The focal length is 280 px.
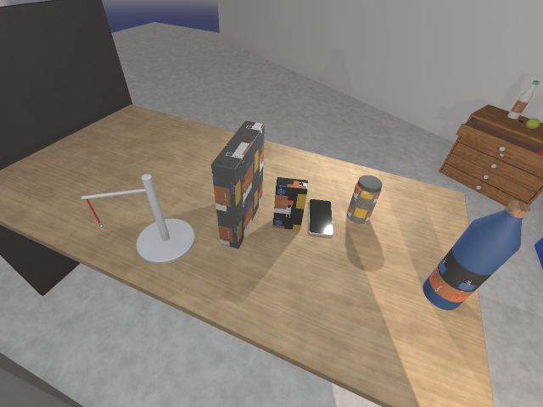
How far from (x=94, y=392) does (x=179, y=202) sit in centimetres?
79.2

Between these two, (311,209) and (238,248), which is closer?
(238,248)

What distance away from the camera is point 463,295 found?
634 mm

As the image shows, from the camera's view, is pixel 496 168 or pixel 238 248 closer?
pixel 238 248

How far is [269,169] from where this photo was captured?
3.513 ft

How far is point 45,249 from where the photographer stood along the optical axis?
1230 millimetres

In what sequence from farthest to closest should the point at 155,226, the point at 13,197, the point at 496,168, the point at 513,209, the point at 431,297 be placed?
the point at 496,168
the point at 13,197
the point at 155,226
the point at 431,297
the point at 513,209

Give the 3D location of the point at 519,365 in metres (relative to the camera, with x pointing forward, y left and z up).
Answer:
(1.173, -1.041, -0.678)

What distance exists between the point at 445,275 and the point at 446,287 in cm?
3.0

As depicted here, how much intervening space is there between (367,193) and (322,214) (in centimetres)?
16.1

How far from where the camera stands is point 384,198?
977 millimetres

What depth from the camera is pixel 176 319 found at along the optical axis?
4.073 ft

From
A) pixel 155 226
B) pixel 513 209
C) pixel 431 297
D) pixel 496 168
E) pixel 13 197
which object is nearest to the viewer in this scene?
pixel 513 209

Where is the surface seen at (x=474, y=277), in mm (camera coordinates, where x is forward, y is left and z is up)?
(588, -427, -156)

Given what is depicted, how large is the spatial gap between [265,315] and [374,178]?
0.487 m

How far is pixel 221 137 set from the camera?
1221mm

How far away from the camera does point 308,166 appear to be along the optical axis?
1096 mm

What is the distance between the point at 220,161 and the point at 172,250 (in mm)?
302

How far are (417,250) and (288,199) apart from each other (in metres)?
0.411

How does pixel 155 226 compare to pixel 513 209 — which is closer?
pixel 513 209

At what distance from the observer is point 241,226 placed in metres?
0.757

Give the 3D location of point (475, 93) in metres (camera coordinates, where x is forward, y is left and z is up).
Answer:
(2.260, -1.649, 0.888)

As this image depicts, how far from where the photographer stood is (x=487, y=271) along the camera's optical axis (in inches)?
22.40
